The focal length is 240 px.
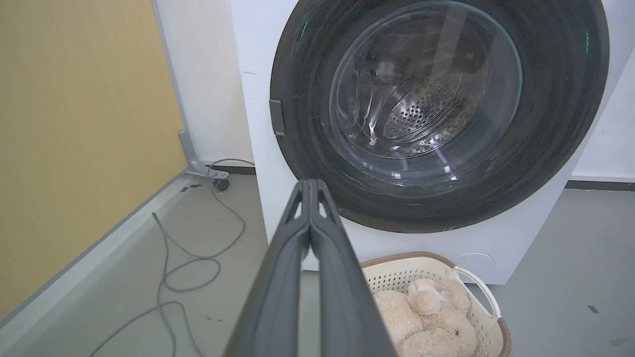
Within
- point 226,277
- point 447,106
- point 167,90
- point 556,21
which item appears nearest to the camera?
point 556,21

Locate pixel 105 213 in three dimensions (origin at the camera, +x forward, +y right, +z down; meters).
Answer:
(0.748, -0.663, 0.131)

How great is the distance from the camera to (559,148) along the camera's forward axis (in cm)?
36.7

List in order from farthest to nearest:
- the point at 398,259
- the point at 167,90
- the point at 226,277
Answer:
the point at 167,90
the point at 226,277
the point at 398,259

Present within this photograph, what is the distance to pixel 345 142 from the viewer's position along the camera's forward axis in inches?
19.13

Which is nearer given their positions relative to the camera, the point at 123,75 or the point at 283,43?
the point at 283,43

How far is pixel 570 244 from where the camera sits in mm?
728

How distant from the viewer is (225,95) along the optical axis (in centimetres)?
101.3

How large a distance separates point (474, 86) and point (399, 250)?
0.382 metres

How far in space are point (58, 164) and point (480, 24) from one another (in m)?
0.969

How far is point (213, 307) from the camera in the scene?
621mm

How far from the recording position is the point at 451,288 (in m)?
0.502

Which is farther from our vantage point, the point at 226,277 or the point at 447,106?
the point at 226,277

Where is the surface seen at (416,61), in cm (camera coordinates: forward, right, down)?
(40.7, 17.2, -18.7)

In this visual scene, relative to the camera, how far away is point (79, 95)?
0.641m

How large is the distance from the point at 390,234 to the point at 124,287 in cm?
75.5

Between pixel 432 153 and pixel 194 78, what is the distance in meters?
0.958

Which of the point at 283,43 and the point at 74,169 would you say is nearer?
the point at 283,43

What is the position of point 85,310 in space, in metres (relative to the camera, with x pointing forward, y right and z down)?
(0.617, -0.615, 0.372)

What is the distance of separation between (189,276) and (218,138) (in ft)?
2.062

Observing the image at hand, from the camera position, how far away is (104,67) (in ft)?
2.305

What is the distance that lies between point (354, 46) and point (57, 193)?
2.674ft

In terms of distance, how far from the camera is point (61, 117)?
59.9 cm
